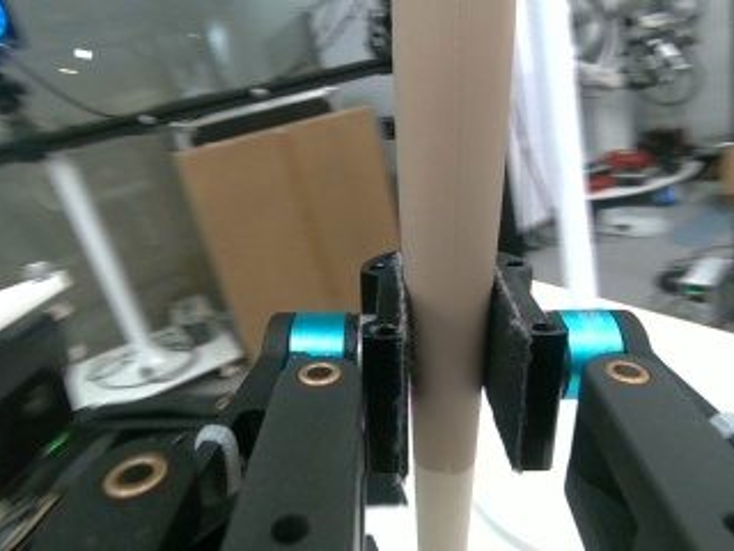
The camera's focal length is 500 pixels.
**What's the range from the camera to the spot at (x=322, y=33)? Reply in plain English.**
The depth of the spot at (x=322, y=33) is 2.66 m.

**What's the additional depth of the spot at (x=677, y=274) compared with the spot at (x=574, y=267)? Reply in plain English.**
Depth-wise, the spot at (x=677, y=274) exceeds the spot at (x=574, y=267) by 1.60 m.

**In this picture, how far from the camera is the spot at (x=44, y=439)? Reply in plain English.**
Seen from the camera, the spot at (x=44, y=439) lies at a depth of 0.16 m.

